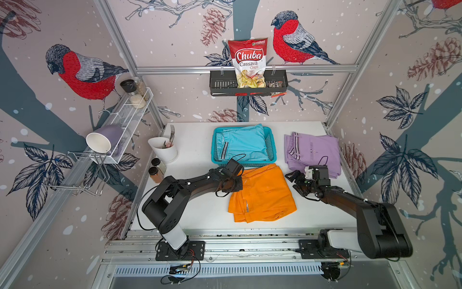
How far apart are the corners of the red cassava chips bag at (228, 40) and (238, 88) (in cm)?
21.8
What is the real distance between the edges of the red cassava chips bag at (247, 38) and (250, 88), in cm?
22.1
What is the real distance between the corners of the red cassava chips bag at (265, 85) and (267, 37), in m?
0.215
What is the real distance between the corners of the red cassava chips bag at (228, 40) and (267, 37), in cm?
18.4
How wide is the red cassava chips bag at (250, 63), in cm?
16.1
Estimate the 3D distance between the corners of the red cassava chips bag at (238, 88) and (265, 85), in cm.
14.2
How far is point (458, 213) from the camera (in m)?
0.549
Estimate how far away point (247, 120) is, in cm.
126.3
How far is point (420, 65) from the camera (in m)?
0.640
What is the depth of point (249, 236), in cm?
80.4
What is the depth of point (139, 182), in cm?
101.0
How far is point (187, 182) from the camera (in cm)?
53.1
